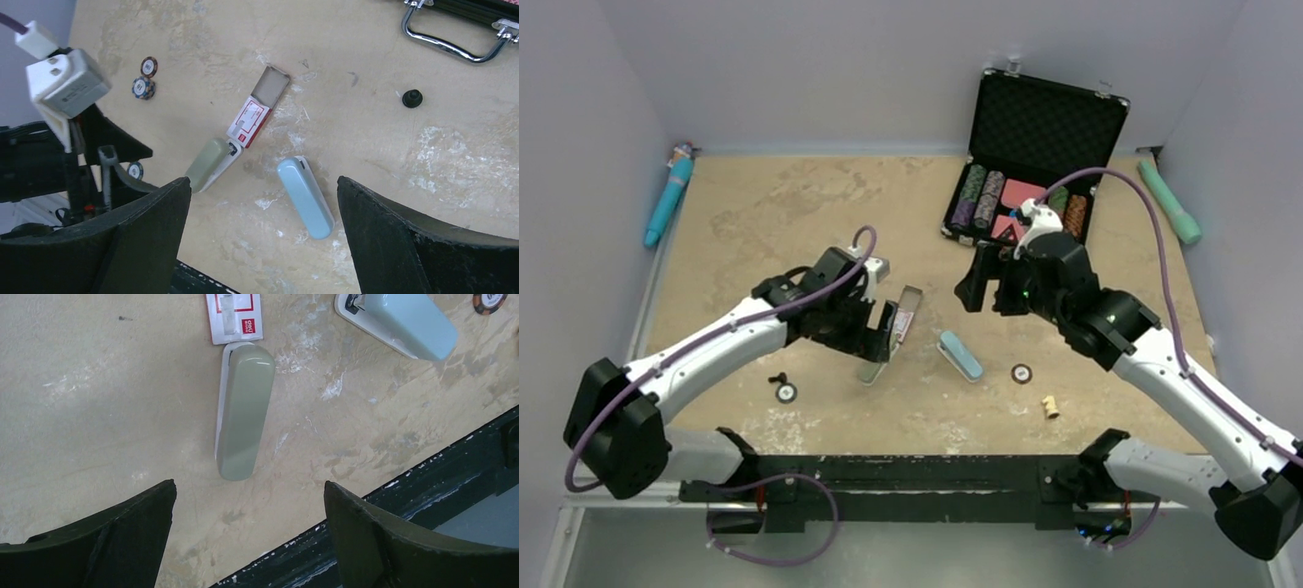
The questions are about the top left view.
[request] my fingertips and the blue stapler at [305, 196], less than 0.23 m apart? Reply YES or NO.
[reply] YES
